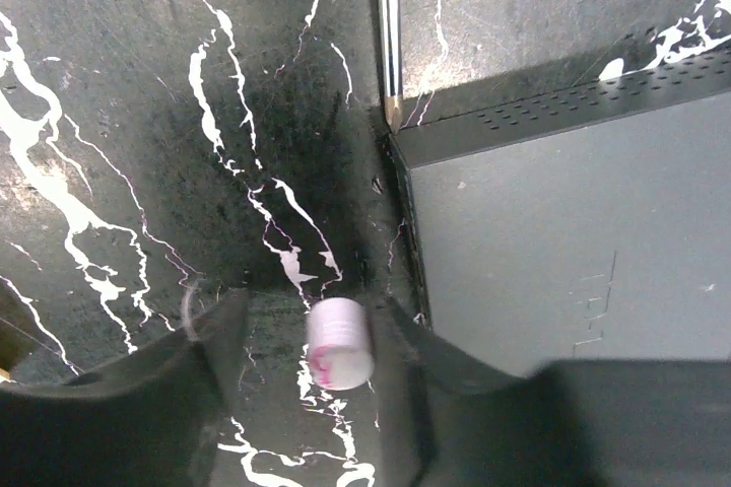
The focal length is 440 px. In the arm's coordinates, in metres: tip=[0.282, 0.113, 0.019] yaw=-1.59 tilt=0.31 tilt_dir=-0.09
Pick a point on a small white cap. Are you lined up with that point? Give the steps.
Small white cap: pixel (338, 337)
Going straight down, the gripper lands at: (305, 300)
Offset right in the picture ~ 0.010 m
Offset up in the picture ~ 0.006 m (measured in the arm's xy plane; from this camera angle, the point appears below the landing spot)
Picture right, in the arm's axes = (cos(yaw), sin(yaw)) = (cos(-1.59), sin(-1.59)) = (-0.019, -1.000)
Picture up, in the arm's axes = (-sin(yaw), cos(yaw)) = (1.000, -0.019)
Move = offset right * picture right + offset up * picture up = 0.010 * (-0.019, -1.000) + 0.006 * (1.000, -0.019) = (0.006, -0.010) m
Goal = tip + move = (0.282, 0.113) + (0.006, -0.010) = (0.288, 0.103) m
Length of the move = sqrt(0.006**2 + (-0.010)**2) = 0.012 m
Lined up (within 0.02 m)? 0.012 < 0.02, so yes
